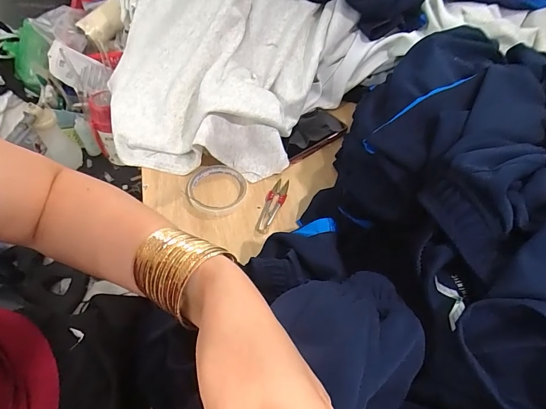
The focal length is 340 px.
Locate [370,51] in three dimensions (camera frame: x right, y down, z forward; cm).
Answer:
(16.8, -26.5, 58.6)

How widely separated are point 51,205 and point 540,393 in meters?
0.382

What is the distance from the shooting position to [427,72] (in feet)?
1.319

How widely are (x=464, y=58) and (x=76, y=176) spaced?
46.9 cm

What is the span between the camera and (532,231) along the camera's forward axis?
10.62 inches

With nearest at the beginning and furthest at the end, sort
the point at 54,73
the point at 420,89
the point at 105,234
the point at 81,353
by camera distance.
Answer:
the point at 105,234 → the point at 81,353 → the point at 420,89 → the point at 54,73

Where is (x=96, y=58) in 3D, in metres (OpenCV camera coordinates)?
(-0.575, -0.477, 1.108)

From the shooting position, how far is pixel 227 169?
0.525 meters

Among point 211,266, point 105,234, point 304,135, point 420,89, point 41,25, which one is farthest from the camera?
point 41,25

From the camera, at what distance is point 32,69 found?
1.255 meters

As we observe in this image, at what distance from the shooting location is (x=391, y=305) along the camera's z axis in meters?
0.263

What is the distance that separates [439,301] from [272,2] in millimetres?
528

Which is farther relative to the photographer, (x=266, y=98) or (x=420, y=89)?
(x=266, y=98)

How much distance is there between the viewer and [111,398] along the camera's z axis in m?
0.340

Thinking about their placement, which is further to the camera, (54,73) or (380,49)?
(54,73)

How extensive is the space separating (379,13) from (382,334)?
21.22 inches

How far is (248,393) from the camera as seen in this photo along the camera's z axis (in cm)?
15.0

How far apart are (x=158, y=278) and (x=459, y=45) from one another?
47.5cm

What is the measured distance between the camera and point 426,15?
0.569 metres

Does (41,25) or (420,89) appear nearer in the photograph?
(420,89)

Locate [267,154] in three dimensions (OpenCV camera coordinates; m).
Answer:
(-0.008, -0.077, 0.524)

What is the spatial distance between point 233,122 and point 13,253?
121.1 cm

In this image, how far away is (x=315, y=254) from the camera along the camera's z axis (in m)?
0.370
